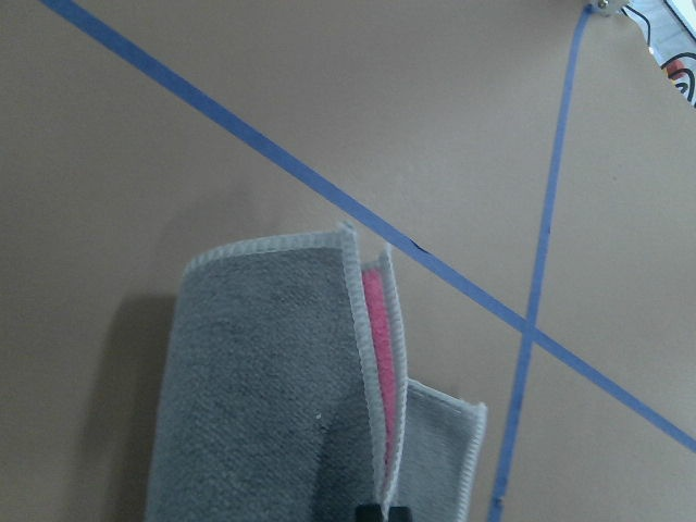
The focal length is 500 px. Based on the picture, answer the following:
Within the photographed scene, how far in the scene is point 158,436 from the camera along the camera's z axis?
186 millimetres

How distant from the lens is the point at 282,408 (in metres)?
0.184

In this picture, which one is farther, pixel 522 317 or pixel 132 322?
pixel 522 317

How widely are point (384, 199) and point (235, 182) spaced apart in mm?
87

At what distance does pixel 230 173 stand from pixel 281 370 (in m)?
0.100

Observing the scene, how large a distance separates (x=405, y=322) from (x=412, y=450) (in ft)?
0.212

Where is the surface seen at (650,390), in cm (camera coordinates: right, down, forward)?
(22.5, 9.5, 37.4)

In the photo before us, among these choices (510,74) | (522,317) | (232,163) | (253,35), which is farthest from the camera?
(510,74)

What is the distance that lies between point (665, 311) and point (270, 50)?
14.63 inches

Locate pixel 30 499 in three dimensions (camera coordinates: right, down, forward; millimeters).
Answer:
(-104, 78, 165)

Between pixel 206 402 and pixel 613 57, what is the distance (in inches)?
20.14

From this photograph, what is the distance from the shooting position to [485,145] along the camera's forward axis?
34.6 cm

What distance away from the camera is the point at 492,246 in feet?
1.054

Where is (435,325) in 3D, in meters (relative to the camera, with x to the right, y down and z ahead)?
(0.048, 0.034, 0.278)

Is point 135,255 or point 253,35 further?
point 253,35

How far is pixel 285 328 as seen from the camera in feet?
0.628

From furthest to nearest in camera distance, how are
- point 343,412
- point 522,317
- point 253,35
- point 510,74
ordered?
point 510,74 → point 522,317 → point 253,35 → point 343,412

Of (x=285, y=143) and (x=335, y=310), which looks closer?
(x=335, y=310)

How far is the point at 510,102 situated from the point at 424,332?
0.204 metres

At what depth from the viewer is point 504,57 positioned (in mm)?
388

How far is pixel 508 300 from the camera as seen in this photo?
0.316 metres

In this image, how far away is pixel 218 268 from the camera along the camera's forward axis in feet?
0.643

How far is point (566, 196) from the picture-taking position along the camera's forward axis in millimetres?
383
